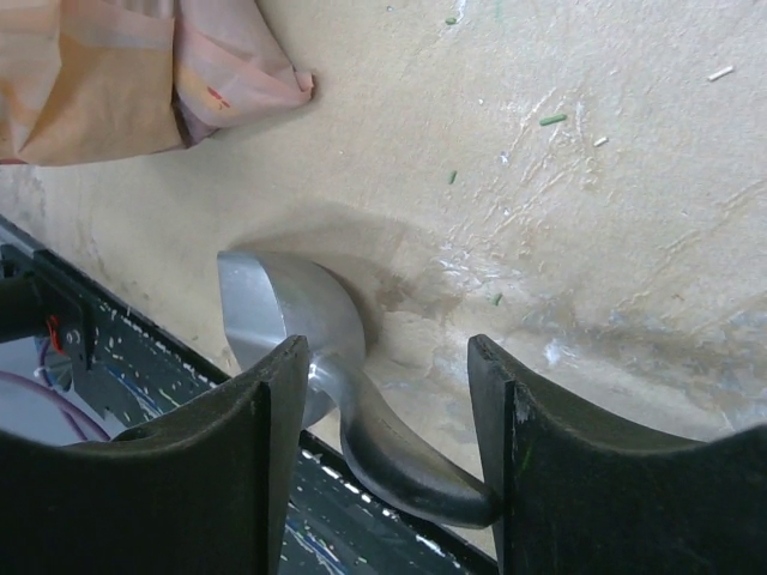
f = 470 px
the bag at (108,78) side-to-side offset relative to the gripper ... Left: 117 mm
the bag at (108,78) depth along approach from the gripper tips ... 110 mm
